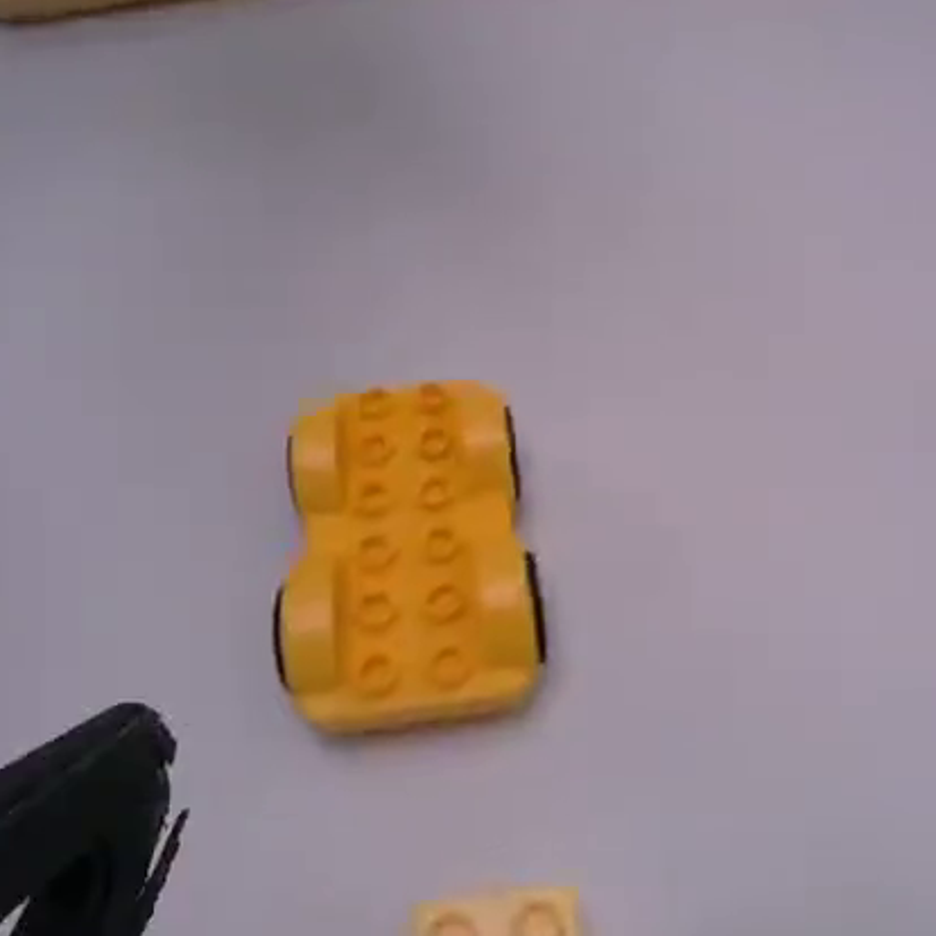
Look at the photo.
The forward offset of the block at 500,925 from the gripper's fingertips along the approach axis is 4.0 centimetres.
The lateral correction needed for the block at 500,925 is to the left.
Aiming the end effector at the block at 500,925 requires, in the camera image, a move down.
